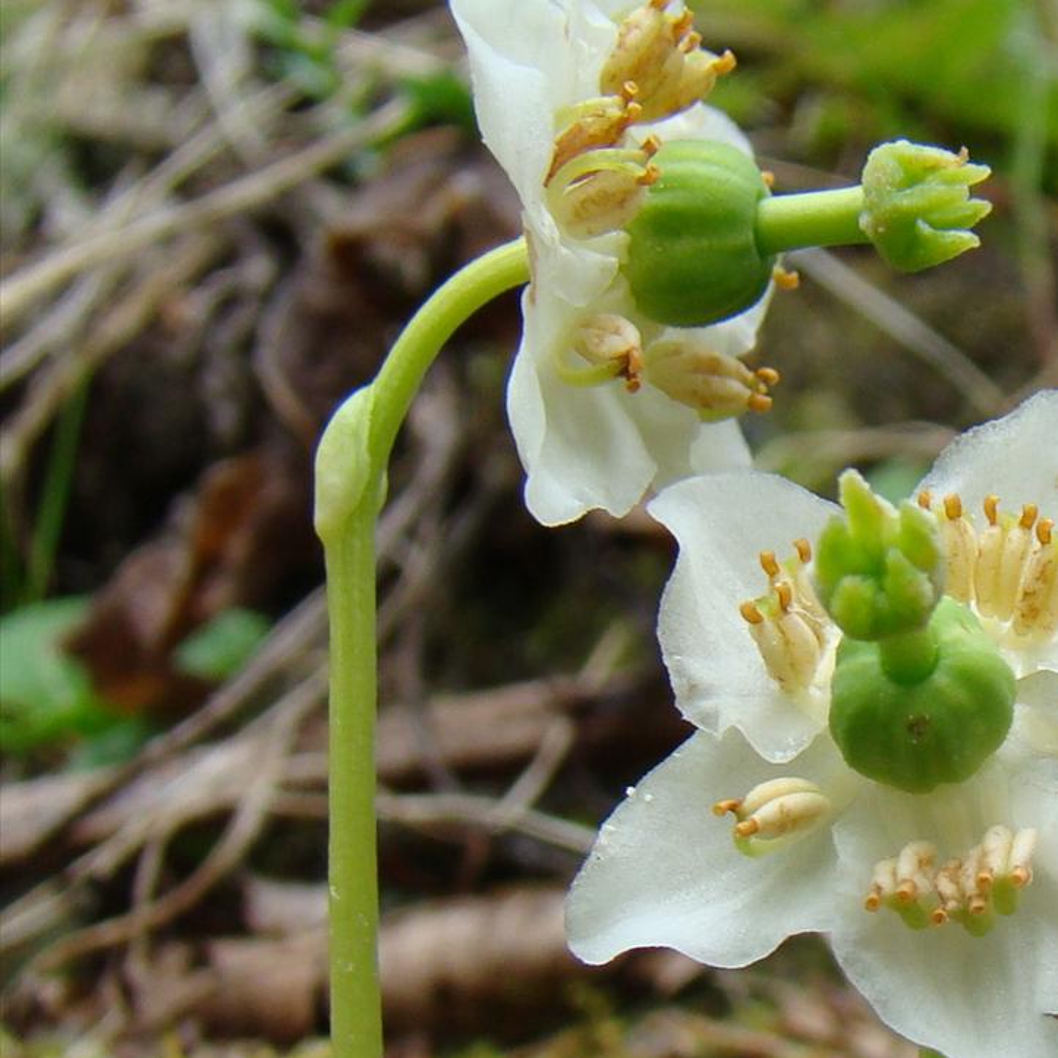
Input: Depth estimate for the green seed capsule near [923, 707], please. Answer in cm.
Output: 7.5 cm.
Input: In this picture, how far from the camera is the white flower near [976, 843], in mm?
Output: 78 mm.
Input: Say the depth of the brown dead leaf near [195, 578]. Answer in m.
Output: 0.134 m.
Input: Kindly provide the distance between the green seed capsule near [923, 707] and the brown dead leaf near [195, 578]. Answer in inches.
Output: 2.6 in.
